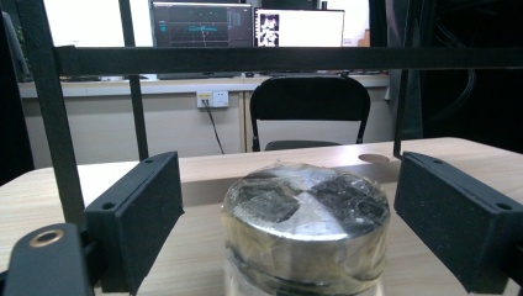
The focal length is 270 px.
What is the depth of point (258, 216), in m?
0.076
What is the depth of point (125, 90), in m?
1.362
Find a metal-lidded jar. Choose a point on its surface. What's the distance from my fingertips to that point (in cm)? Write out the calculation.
Where the fingertips would meet: at (284, 166), depth ≈ 11.4 cm
Metal-lidded jar: at (306, 228), depth ≈ 7.1 cm
Ahead = object depth - fingertip depth = 7.1 - 11.4 = -4.3 cm
Right of the fingertips ≈ 0.2 cm
Down from the fingertips ≈ 1.4 cm
Straight-line distance = √(ahead² + right² + down²) = √((-4.3)² + 0.2² + 1.4²) = 4.5 cm
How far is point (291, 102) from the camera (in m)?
0.999
